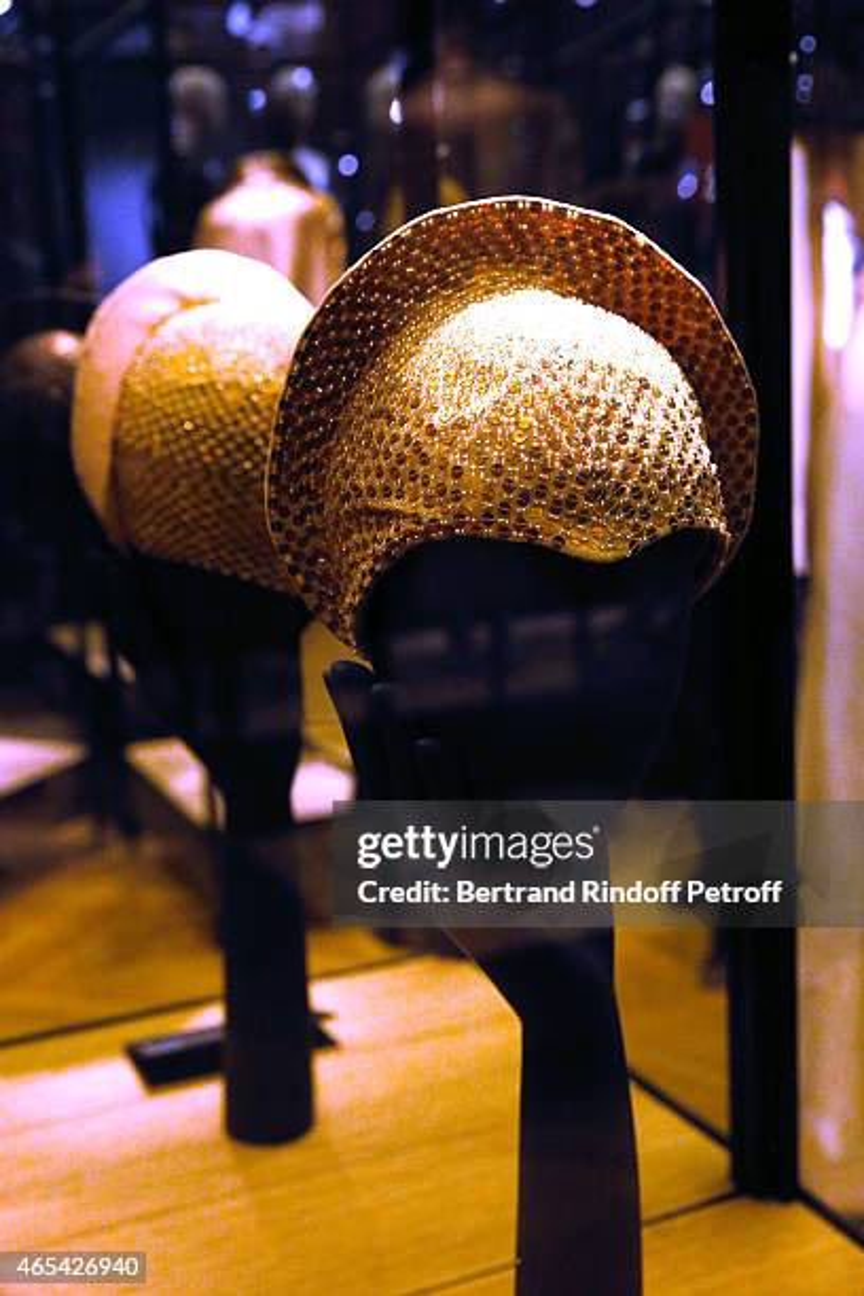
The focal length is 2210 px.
measured depth of the cream beaded hat at x=187, y=411 (feet) ... 4
the black mannequin head form at x=534, y=661 depth (from camera) (feet) ... 4
closer to camera (point x=41, y=439 vs point x=757, y=26) ... point x=757, y=26
measured depth of point x=255, y=640 (feet) ... 5
point x=623, y=517 distance to camera (feet) ... 3
